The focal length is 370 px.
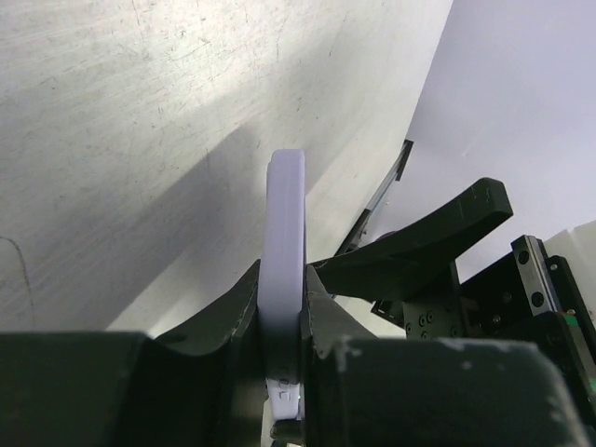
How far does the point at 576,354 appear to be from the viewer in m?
0.125

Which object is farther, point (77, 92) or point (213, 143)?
point (213, 143)

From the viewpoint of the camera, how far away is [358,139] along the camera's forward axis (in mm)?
329

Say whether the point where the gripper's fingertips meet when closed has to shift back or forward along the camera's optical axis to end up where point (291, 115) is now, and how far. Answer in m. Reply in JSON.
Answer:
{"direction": "forward", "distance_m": 0.034}

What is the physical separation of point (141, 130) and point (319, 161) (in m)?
0.167

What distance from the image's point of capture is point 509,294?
16.4cm

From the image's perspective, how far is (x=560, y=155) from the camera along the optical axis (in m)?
0.571

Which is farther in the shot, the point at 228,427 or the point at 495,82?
the point at 495,82

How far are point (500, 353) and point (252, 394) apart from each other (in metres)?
0.072

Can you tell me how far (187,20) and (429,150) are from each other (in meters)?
0.645

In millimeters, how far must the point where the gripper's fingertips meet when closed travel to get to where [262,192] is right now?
56

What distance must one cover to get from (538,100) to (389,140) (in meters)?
0.253

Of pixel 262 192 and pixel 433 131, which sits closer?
pixel 262 192

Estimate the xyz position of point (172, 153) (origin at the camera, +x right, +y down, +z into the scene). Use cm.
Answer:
(-3.9, -2.4, 11.6)

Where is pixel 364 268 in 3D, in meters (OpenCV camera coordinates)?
(0.037, 0.022, 0.198)

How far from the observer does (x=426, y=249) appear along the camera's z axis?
181mm

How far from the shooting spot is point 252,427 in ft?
0.308

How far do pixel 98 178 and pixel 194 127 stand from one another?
0.037 m

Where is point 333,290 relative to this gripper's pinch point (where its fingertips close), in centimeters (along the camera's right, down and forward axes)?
(2.7, 2.0, 6.7)

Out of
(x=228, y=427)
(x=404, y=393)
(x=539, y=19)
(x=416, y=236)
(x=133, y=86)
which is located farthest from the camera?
(x=539, y=19)

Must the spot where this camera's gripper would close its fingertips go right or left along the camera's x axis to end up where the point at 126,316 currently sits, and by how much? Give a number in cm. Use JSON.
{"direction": "left", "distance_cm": 5.6}

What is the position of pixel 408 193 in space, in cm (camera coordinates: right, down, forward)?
(23.2, -7.1, 75.8)

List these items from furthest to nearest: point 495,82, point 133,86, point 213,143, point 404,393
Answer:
point 495,82 > point 213,143 > point 133,86 > point 404,393

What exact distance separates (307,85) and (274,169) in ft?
0.273

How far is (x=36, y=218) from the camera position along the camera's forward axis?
84 millimetres

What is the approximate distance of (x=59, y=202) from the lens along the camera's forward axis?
0.087m

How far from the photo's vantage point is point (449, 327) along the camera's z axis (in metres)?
0.185
